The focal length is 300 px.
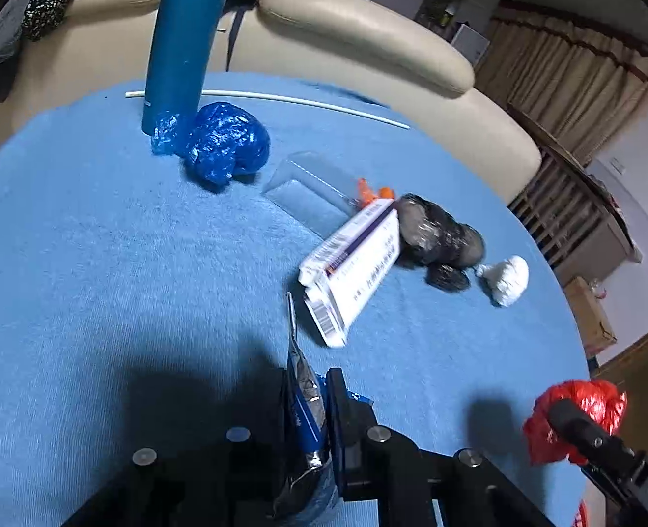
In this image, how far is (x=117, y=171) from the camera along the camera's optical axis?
21.0 centimetres

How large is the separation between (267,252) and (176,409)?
0.122 metres

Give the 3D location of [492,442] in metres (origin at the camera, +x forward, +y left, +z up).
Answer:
(0.175, -0.132, -0.130)

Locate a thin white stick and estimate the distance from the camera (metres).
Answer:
(278,97), 0.440 metres

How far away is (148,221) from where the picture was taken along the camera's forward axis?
0.189m

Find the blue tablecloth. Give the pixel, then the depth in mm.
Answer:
[82,267], 145 mm

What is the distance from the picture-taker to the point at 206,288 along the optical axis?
0.568 feet

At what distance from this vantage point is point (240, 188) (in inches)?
9.78

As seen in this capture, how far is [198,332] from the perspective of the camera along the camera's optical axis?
0.501 feet

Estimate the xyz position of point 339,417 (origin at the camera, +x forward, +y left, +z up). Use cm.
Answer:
(8.3, -0.5, -4.6)

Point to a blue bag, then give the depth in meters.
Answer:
(225, 142), 0.208 meters

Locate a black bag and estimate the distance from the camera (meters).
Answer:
(438, 233), 0.238 meters

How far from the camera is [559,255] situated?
1.459 meters

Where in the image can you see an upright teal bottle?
[183, 46]

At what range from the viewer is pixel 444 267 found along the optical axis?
263 mm

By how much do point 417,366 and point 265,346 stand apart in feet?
0.352

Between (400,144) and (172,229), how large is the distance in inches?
17.45

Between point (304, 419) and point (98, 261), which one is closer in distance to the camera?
point (304, 419)

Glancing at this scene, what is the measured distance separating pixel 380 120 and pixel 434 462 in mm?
608

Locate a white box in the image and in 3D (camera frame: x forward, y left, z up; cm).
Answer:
(352,272), at (18.5, -1.8, -0.5)

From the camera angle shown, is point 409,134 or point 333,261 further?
point 409,134

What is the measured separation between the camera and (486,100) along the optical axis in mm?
640

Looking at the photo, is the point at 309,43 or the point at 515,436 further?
the point at 309,43
